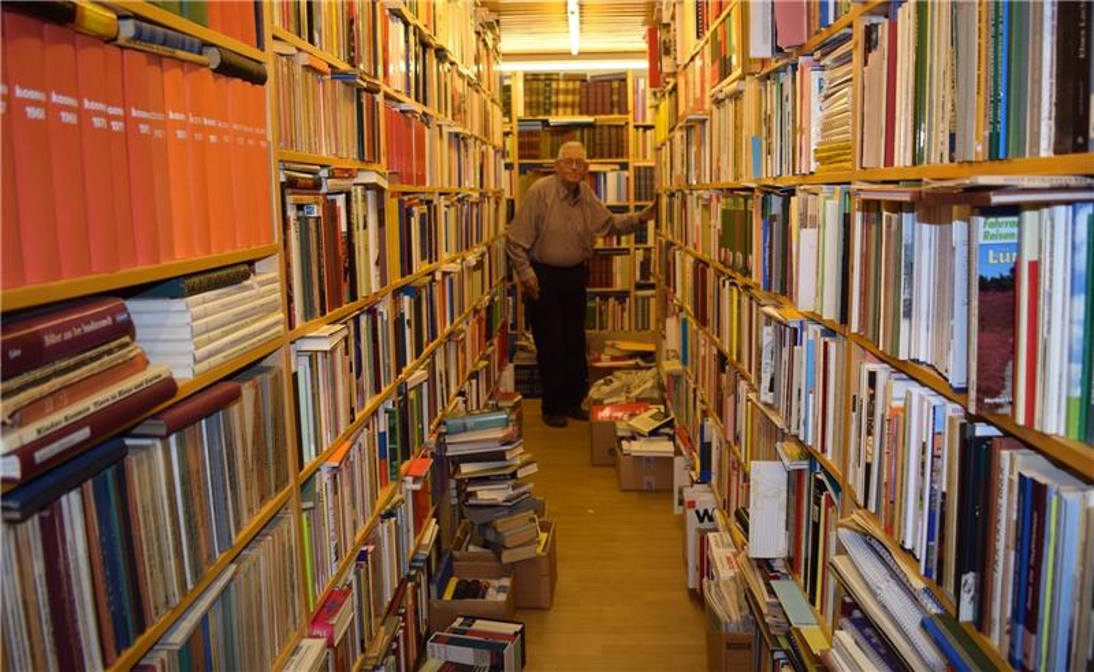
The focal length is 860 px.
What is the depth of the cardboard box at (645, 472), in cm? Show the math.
Endpoints: (617, 470), (673, 472)
Physical span ≈ 30.4 cm
Apparent span = √((673 − 617)² + (472 − 470)²) = 56 px
Depth = focal length × physical span / apparent span = 860 × 30.4 / 56 = 466.9 cm
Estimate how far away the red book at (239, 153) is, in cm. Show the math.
Endpoints: (237, 79), (247, 247)
Physical span ≈ 28.7 cm
Apparent span = √((247 − 237)² + (247 − 79)²) = 168 px
Depth = focal length × physical span / apparent span = 860 × 28.7 / 168 = 146.9 cm
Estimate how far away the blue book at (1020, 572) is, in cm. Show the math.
Endpoints: (1025, 478), (1018, 667)
Physical span ≈ 22.3 cm
Apparent span = √((1025 − 1018)² + (667 − 478)²) = 189 px
Depth = focal length × physical span / apparent span = 860 × 22.3 / 189 = 101.5 cm
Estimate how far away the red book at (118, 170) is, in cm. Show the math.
Endpoints: (109, 44), (124, 269)
Physical span ≈ 28.7 cm
Apparent span = √((124 − 109)² + (269 − 44)²) = 225 px
Depth = focal length × physical span / apparent span = 860 × 28.7 / 225 = 109.7 cm
